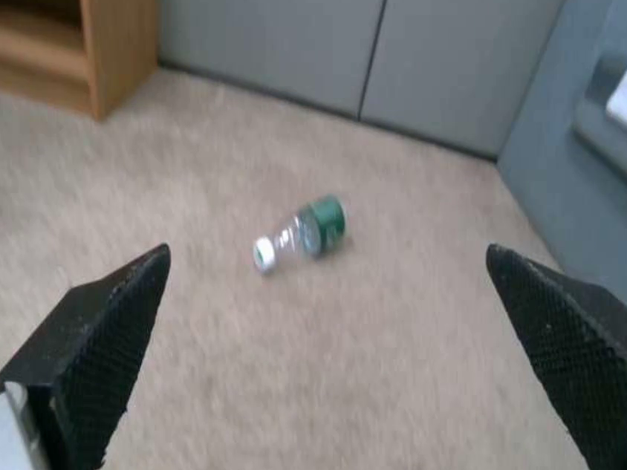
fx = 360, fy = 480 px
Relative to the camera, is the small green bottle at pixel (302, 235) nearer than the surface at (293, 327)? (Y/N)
N

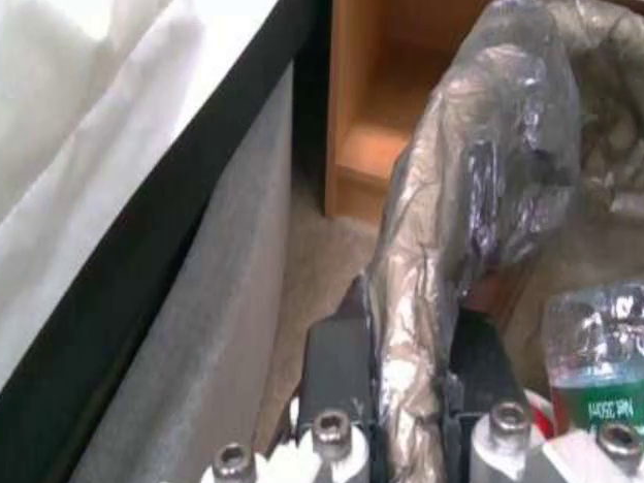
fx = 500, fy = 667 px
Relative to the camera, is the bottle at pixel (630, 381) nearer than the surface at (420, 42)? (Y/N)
Y

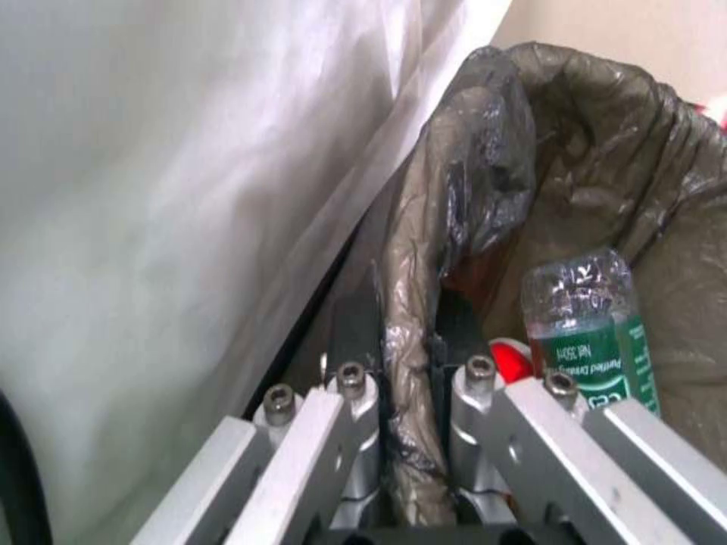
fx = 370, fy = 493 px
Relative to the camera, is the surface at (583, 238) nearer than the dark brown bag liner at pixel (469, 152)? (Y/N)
N

